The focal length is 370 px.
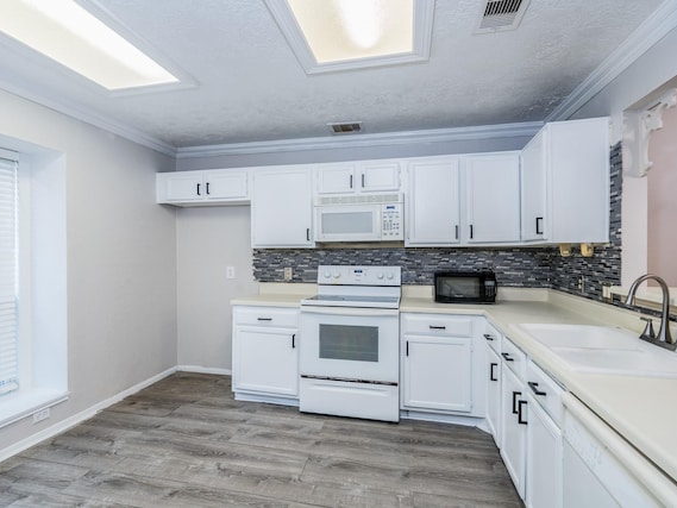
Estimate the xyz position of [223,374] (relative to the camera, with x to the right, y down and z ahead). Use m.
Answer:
(-1.17, 1.22, 3.65)

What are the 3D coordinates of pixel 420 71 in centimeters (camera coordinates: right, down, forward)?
(48, -107, 217)

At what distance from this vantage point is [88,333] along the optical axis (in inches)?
105

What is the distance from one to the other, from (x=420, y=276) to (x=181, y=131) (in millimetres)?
2445

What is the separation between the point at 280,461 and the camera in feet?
7.17

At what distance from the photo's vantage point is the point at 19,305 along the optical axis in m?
2.48

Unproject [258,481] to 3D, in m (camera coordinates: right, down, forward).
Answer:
(-0.44, 1.25, 1.99)

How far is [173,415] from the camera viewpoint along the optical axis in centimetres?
272

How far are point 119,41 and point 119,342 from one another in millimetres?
2235

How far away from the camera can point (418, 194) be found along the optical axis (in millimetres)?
2971

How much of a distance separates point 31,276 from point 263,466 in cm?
211

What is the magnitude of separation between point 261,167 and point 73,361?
209 cm

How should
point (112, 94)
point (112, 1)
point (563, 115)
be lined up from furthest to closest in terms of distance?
point (563, 115) > point (112, 94) > point (112, 1)

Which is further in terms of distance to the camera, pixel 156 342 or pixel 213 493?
pixel 156 342

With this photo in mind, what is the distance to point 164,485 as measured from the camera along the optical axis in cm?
194

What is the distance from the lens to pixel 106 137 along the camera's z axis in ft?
9.32

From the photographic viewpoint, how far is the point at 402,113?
2.80m

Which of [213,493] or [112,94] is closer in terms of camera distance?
[213,493]

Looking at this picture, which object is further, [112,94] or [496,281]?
[496,281]

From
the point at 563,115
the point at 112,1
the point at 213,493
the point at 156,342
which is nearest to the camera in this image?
the point at 112,1

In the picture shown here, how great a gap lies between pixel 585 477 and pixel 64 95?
333cm

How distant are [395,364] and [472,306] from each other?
0.72m

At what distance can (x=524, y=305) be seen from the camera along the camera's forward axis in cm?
287
